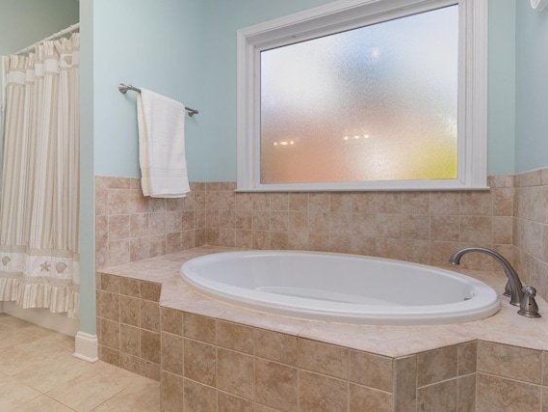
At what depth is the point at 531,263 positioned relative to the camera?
1.31 meters

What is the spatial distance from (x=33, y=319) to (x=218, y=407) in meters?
1.77

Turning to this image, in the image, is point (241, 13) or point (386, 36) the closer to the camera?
point (386, 36)

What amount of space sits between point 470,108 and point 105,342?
2379 millimetres

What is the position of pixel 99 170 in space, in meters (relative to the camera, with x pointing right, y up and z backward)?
(-0.96, 0.20, -1.56)

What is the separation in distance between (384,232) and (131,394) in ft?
5.20

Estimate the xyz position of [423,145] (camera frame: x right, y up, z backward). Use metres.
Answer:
(0.92, 0.37, -1.81)

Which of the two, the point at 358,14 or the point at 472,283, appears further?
the point at 358,14

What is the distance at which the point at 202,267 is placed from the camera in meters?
1.57

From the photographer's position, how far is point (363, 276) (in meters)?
1.72

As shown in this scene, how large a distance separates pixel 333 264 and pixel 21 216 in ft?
6.83

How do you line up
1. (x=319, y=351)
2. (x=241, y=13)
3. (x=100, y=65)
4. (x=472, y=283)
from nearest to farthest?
1. (x=319, y=351)
2. (x=472, y=283)
3. (x=100, y=65)
4. (x=241, y=13)

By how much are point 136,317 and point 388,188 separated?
5.21 feet

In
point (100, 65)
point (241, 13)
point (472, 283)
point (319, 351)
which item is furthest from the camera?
point (241, 13)

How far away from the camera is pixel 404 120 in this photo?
185 centimetres

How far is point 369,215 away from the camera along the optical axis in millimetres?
1842

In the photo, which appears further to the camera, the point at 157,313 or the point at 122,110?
the point at 122,110

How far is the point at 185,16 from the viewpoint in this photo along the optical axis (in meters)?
2.17

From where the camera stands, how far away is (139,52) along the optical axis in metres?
1.78

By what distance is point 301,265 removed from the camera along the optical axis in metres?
1.86

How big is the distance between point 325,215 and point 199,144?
3.88ft

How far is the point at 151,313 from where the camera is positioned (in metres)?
1.39

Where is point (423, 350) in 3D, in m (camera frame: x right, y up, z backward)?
(0.39, -0.37, -0.76)
